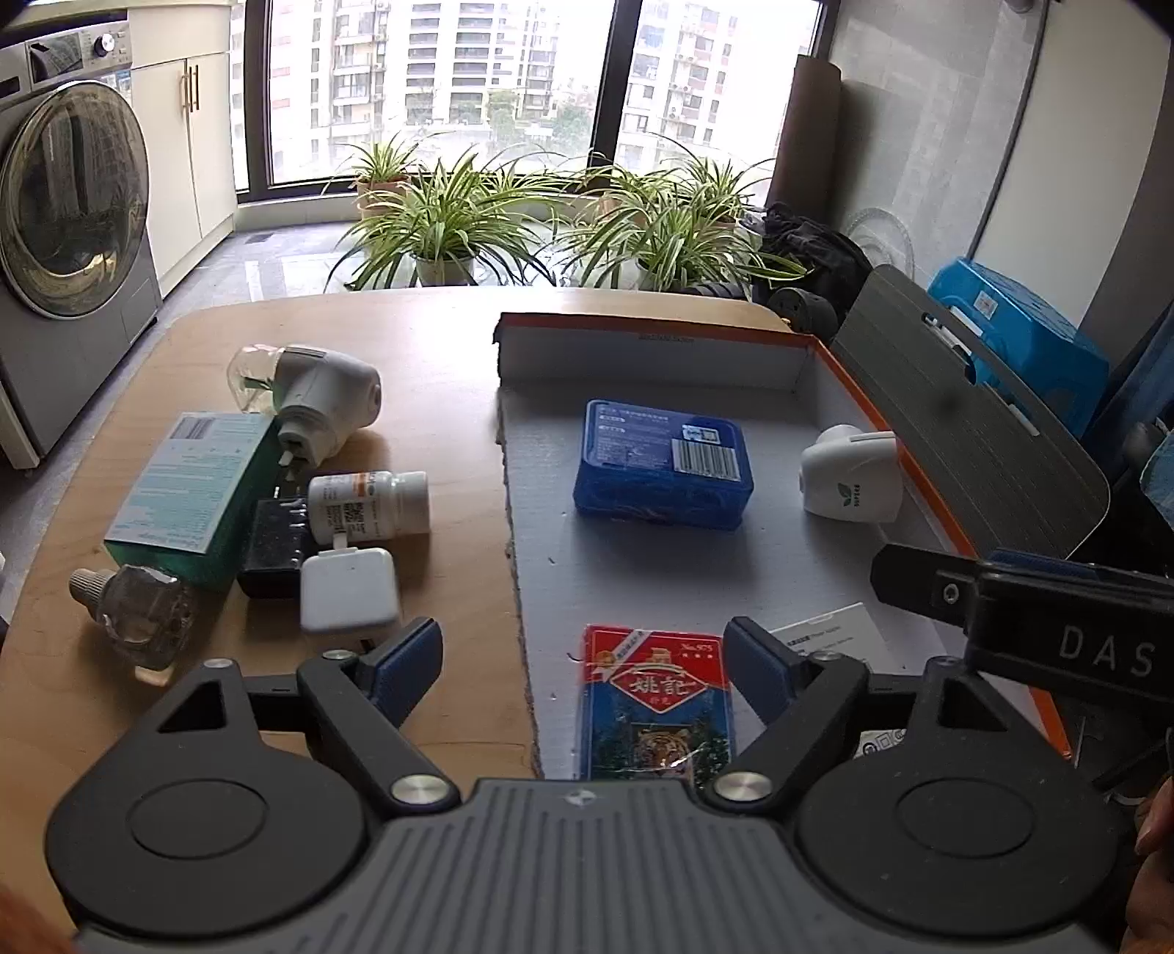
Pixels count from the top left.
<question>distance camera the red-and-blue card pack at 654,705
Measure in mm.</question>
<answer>185</answer>
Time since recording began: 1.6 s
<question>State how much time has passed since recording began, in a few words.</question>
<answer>1.6 seconds</answer>
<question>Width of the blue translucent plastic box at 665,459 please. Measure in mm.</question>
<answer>83</answer>
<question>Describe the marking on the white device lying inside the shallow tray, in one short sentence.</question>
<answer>It has a small green leaf-like logo with green lettering.</answer>
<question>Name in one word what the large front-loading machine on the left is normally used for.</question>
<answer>Laundry</answer>
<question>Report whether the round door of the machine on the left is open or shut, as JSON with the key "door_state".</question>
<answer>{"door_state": "shut"}</answer>
